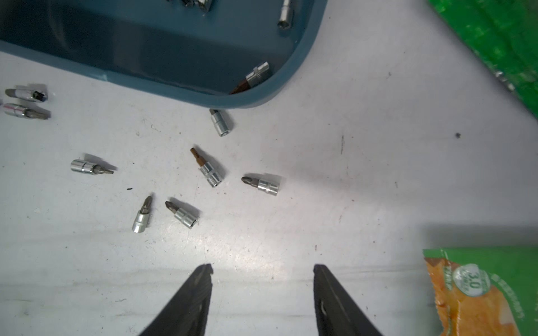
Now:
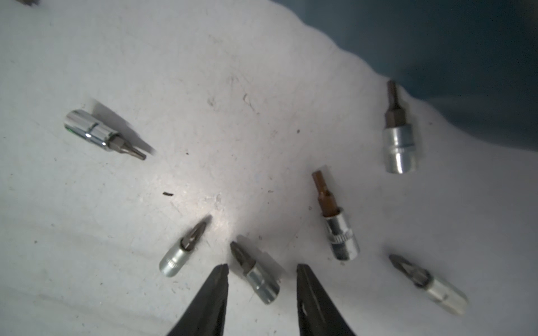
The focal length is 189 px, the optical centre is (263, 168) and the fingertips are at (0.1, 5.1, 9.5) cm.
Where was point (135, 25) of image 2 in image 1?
[95, 111]
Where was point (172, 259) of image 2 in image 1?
[138, 221]
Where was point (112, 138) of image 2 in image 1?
[94, 167]
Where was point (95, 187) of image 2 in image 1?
[92, 200]
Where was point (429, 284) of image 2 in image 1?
[258, 183]
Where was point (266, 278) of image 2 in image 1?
[187, 214]
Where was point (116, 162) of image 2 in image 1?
[100, 181]
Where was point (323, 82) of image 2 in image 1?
[182, 106]
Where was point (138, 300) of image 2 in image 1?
[130, 263]
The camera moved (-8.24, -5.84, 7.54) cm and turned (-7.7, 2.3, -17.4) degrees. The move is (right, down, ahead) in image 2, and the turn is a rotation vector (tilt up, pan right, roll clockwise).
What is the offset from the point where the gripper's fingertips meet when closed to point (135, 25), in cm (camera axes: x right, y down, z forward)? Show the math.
In image 1: (95, 111)
Lens distortion: small, but non-square pixels can throw off triangulation
Depth by eye ≈ 8.7 cm
Right of the camera ≈ -5.9 cm
Down from the camera ≈ -6.2 cm
Offset = (right, down, depth) - fingertips = (-5.9, -6.2, 8.7) - (0.1, 5.1, 9.5) = (-6.0, -11.3, -0.8) cm
If I closed now, would that point be between the fingertips? no
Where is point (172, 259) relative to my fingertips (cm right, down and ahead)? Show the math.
In image 1: (138, 221)
Lens distortion: small
Corrected for the turn = (138, 221) rotated by (7.7, -2.3, 17.4) degrees = (122, 155)
Disparity in y = 155 - 259 = -104 px
Pixels from centre = 155 - 168 = -13 px
Depth = (focal length * move down - pixels from centre * move ahead) / disparity = (189 * (-5.84) - (-13) * 7.54) / (-104) = (-1103.76 - (-98.02)) / (-104) = -1005.74 / (-104) = 9.7 cm
Right of the camera ≈ -4.7 cm
Down from the camera ≈ 4.4 cm
Offset = (right, down, depth) - fingertips = (-4.7, 4.4, 9.7) - (0.1, 5.1, 9.5) = (-4.8, -0.7, 0.2) cm
If I closed now, would that point be between the fingertips? maybe
